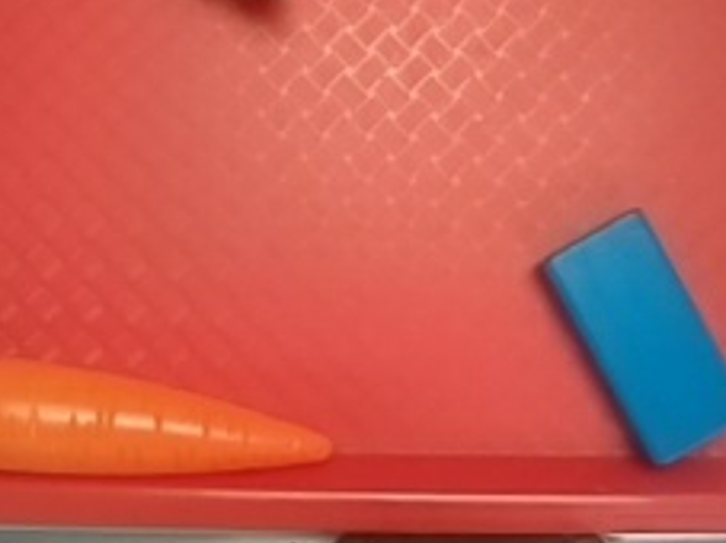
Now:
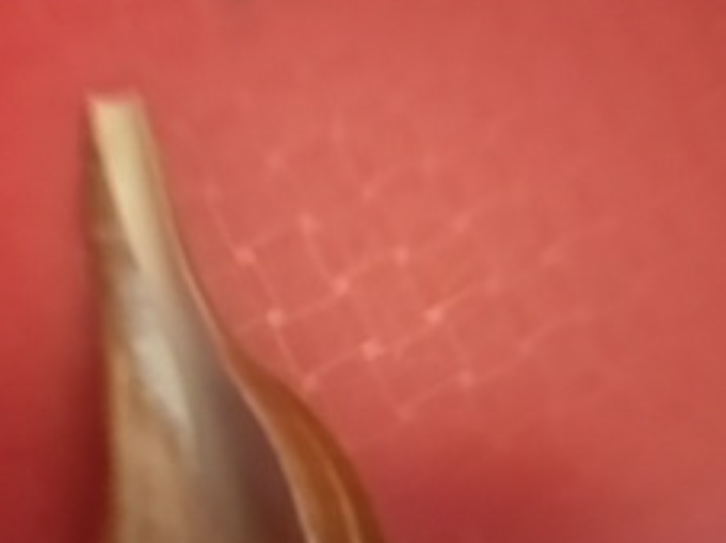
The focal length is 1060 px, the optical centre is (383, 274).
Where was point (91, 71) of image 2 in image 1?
out of view
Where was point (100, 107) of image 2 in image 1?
out of view
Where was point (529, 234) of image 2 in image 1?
out of view
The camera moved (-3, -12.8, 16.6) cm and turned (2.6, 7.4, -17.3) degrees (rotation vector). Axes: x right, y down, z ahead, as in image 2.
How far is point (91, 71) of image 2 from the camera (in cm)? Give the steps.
In image 1: out of view, so can't triangulate
Depth ≈ 11.8 cm
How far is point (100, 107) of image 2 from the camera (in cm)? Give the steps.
In image 1: out of view, so can't triangulate
Depth ≈ 11.6 cm
